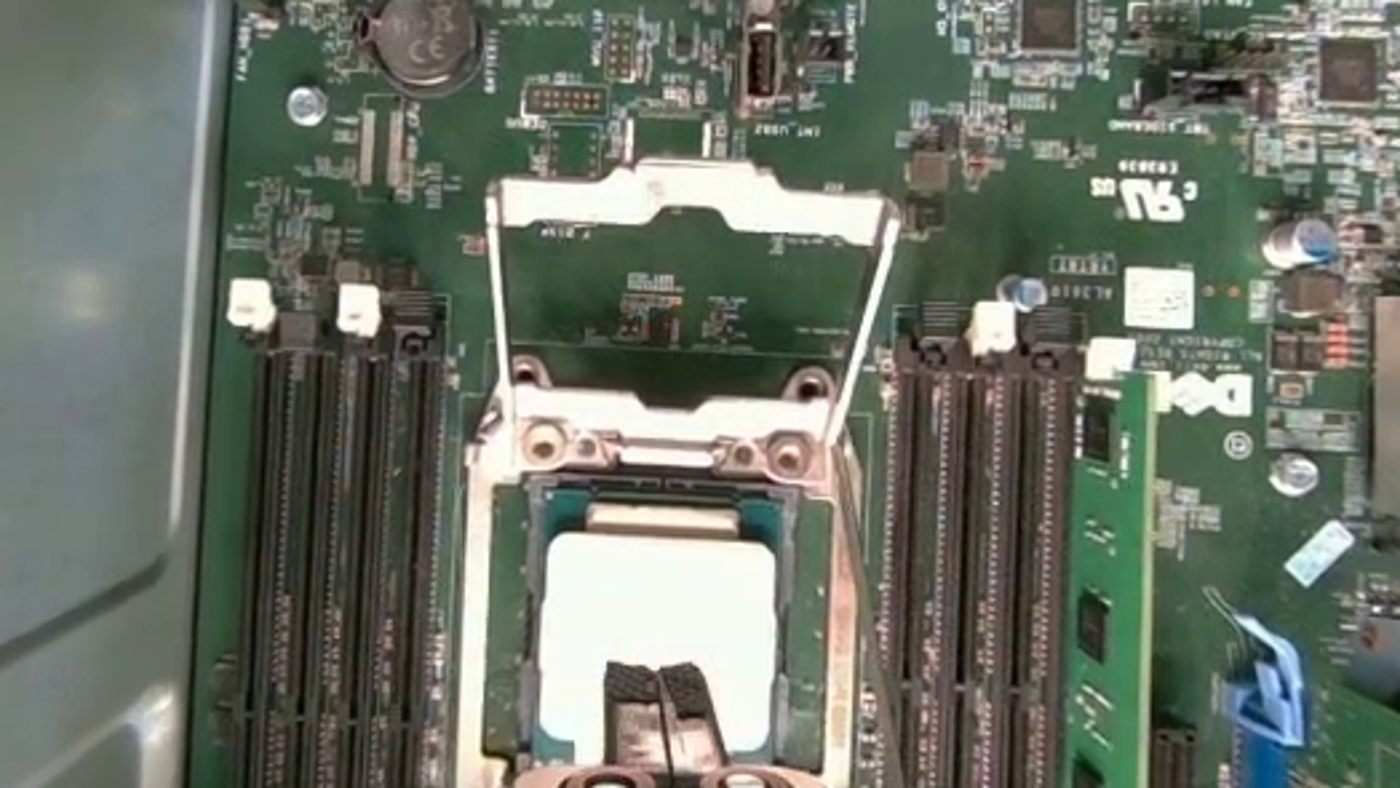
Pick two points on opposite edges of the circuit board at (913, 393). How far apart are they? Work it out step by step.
Real size: about 22.5 cm
Edge pixels: (213, 392), (1370, 395)
Apparent size = sqrt((1370 - 213)^2 + (395 - 392)^2) = 1157 px
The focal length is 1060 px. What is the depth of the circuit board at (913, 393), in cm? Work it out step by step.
Depth = focal length * real size / apparent size = 1060 * 22.5 / 1157 = 20.6 cm
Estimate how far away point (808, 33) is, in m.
0.201
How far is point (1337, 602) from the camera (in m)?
0.199
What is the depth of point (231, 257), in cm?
21.1
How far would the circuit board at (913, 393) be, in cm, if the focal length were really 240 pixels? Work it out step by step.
Depth = focal length * real size / apparent size = 240 * 22.5 / 1157 = 4.7 cm
